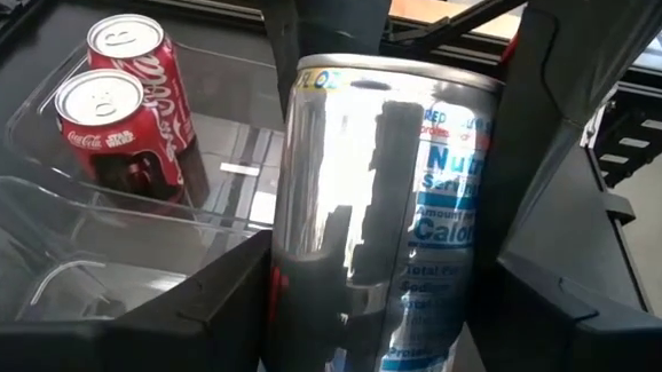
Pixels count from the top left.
Question: Compare the depth of the silver-and-blue soda can seen at (381, 203) and the spot at pixel (648, 117). Which is farther?
Answer: spot at pixel (648, 117)

Question: If I'm looking through this camera, how far away is the spot at pixel (223, 152) (centimetres)? No need to be exact. Just the number.
Answer: 39

Question: Give the 3D distance separating the spot at pixel (428, 290) and the spot at pixel (518, 136). Use centimetres. No need to be exact. Just the number.
Answer: 3

Question: The spot at pixel (225, 191) — depth (centimetres)? No need to be exact. Just the number.
Answer: 37

Question: Need the closer of the spot at pixel (217, 15) and the spot at pixel (518, 136) to the camera.
Answer: spot at pixel (518, 136)

Question: In the actual world, the silver-and-blue soda can seen at (381, 203) is how far from the spot at pixel (225, 191) (centimetres)? No need to be exact. Just the number.
Answer: 32

Question: Depth estimate for the spot at pixel (428, 290), please. Use centimetres. No need to be exact. Just the number.
Answer: 7

